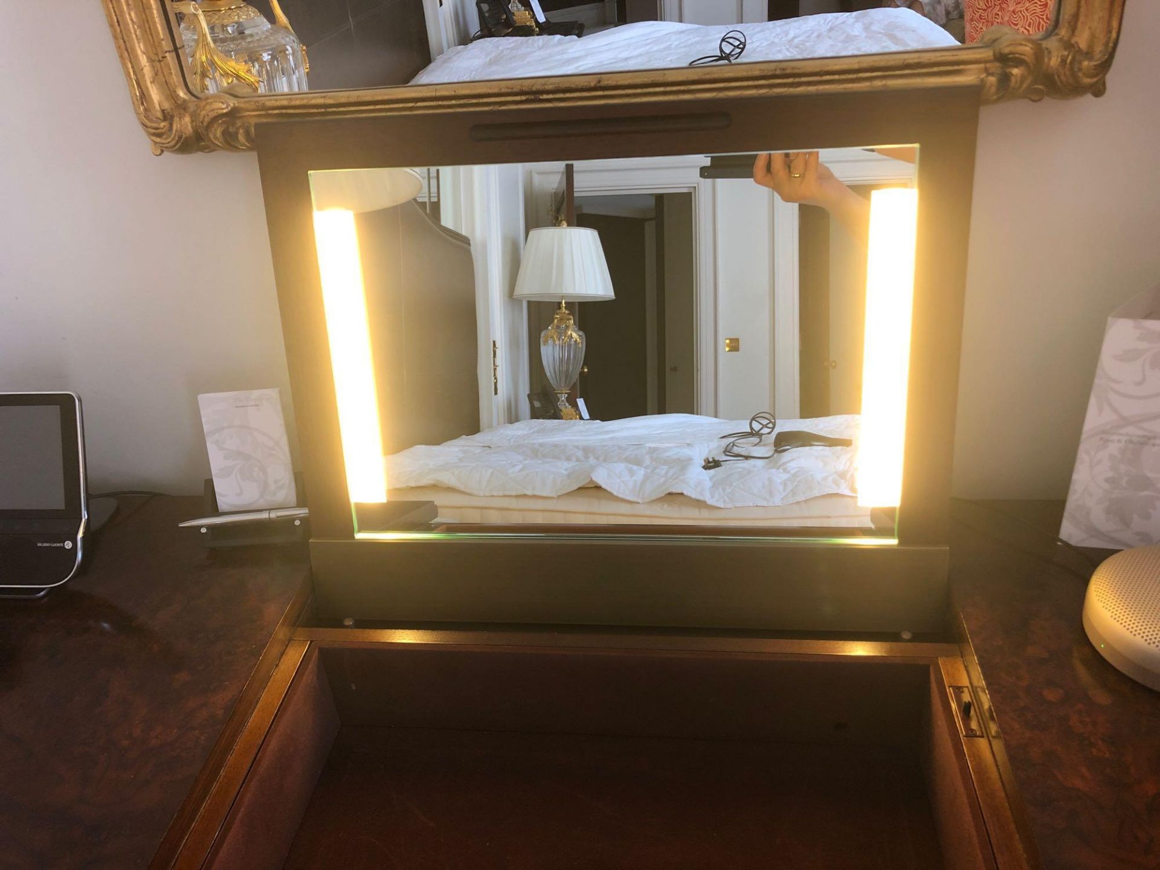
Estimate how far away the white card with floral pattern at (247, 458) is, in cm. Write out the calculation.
Endpoints: (237, 391), (259, 510)
Physical span ≈ 13.4 cm
Apparent span = √((259 - 237)² + (510 - 391)²) = 121 px
Focal length ≈ 740 px
Distance = focal length × physical span / apparent span = 740 × 13.4 / 121 = 82.0 cm
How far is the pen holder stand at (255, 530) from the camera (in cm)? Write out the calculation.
Endpoints: (203, 501), (306, 539)
Physical span ≈ 11.7 cm
Apparent span = √((306 - 203)² + (539 - 501)²) = 110 px
Distance = focal length × physical span / apparent span = 740 × 11.7 / 110 = 78.7 cm
